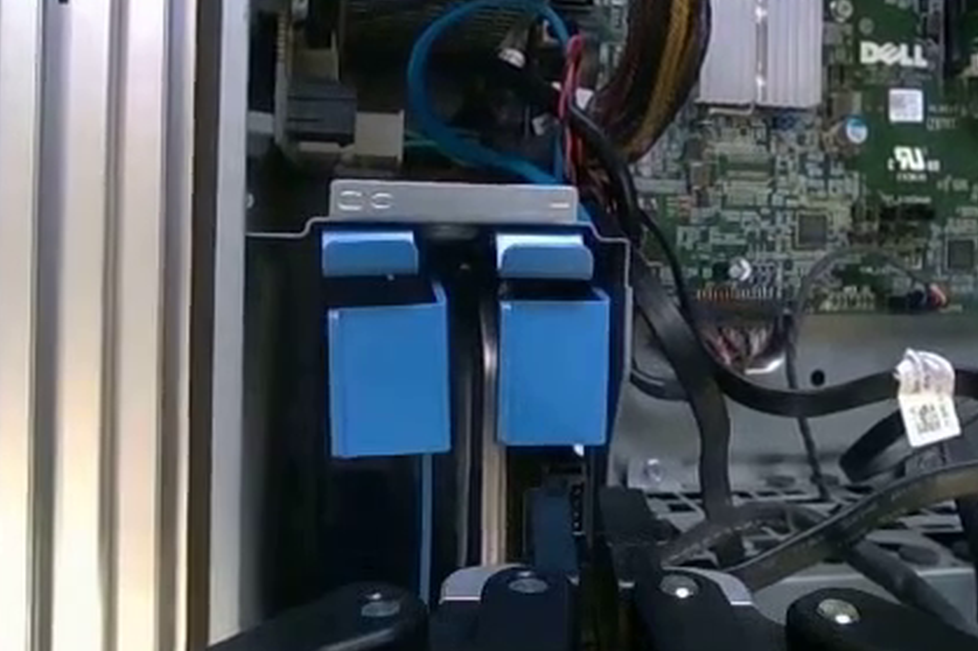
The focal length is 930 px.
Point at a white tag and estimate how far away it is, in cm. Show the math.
Position in the image: (920, 407)
Edge pixels: (921, 354), (933, 442)
Apparent span = sqrt((933 - 921)^2 + (442 - 354)^2) = 89 px
Actual span: about 2.0 cm
Depth = focal length * actual span / apparent span = 930 * 2.0 / 89 = 20.9 cm
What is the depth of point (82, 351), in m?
0.302
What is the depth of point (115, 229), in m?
0.304
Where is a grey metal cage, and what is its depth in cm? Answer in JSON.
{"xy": [456, 204], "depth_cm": 16.4}
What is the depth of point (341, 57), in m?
0.229
